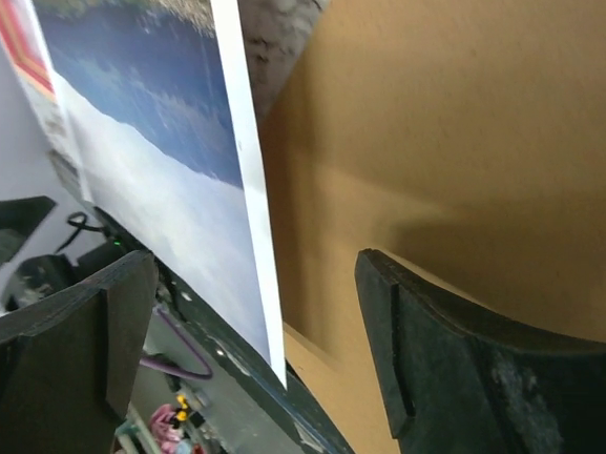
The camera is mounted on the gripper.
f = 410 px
(1) Is the brown backing board seen at 434,130 less than 0.11 m from where the fingers end? Write 1 for yes and 0 for no.
Solution: 1
